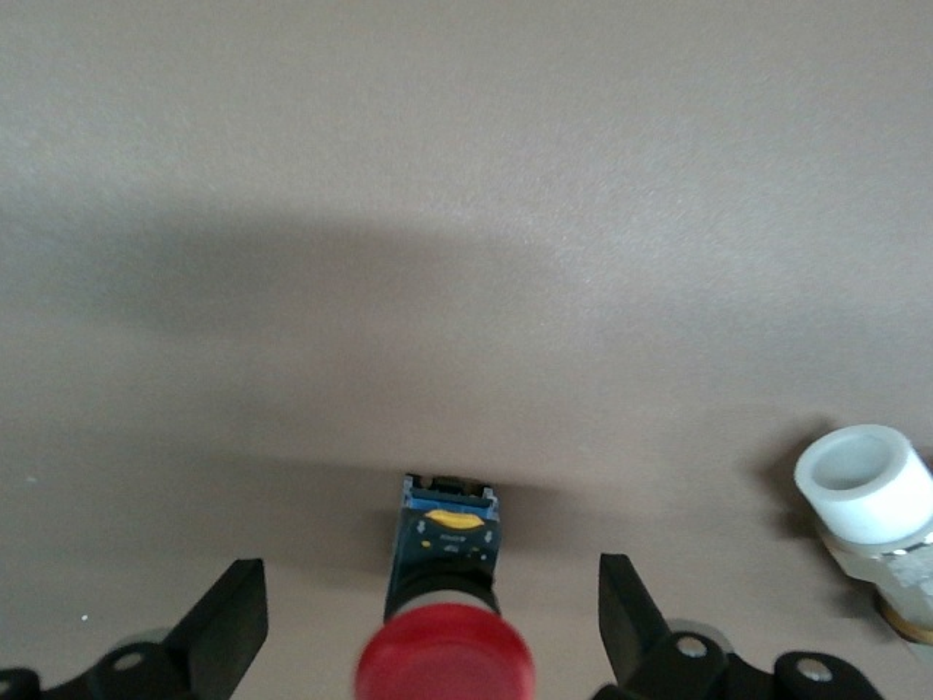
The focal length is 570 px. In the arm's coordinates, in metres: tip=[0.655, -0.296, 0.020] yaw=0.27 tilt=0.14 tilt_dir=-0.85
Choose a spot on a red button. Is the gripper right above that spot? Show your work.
Red button: pixel (443, 674)
Going straight down, the gripper lands at: (435, 518)
Offset right in the image ≈ 0.002 m
Offset up in the image ≈ 0.008 m (measured in the arm's xy plane; from this camera angle, the point appears below the landing spot)
Image right, in the arm's axes = (cos(yaw), sin(yaw)) = (cos(0.27), sin(0.27)) = (0.964, 0.267)
Image up, in the arm's axes = (-sin(yaw), cos(yaw)) = (-0.267, 0.964)
Move = offset right × image right + offset up × image up = 0.002 × (0.964, 0.267) + 0.008 × (-0.267, 0.964) = (0.000, 0.008) m
New position = tip + move = (0.655, -0.296) + (0.000, 0.008) = (0.655, -0.288) m
Distance to move = √(0.000² + 0.008²) = 0.008 m
Lined up (within 0.02 m)? 0.008 < 0.02, so yes
